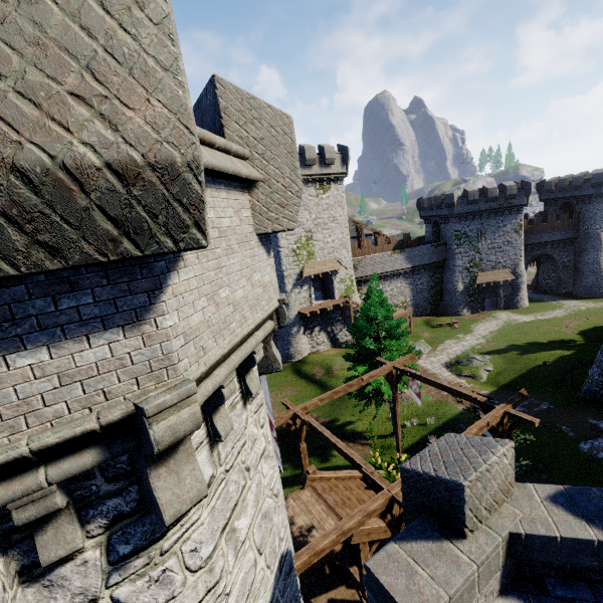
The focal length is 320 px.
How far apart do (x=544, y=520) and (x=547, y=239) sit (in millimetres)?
54362

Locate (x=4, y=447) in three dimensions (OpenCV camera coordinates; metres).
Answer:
(-2.17, 1.07, 2.42)

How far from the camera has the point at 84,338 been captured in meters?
2.65

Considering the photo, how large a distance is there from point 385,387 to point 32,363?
1874cm

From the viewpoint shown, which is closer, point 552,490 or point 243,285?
point 243,285

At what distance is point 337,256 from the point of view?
38213 mm

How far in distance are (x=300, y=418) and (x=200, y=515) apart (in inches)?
402

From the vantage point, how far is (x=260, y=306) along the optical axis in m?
5.11

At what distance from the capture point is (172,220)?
237 cm

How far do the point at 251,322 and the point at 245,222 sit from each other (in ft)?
4.86

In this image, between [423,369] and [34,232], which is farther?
[423,369]

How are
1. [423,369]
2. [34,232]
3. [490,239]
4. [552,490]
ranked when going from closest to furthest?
1. [34,232]
2. [552,490]
3. [423,369]
4. [490,239]

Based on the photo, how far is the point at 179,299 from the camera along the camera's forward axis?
3167mm

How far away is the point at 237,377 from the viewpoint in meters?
5.24

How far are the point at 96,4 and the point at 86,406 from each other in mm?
2796

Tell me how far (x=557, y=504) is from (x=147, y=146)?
7.17m

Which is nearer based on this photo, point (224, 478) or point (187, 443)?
point (187, 443)

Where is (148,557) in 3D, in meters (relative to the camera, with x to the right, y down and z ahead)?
(-1.67, 2.79, 3.60)

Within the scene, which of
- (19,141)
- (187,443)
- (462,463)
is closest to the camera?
(19,141)

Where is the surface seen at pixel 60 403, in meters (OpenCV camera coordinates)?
(-1.92, 0.81, 2.62)

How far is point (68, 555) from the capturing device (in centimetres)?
302

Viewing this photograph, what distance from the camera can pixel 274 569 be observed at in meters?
6.10

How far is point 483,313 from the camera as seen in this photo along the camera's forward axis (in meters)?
45.4
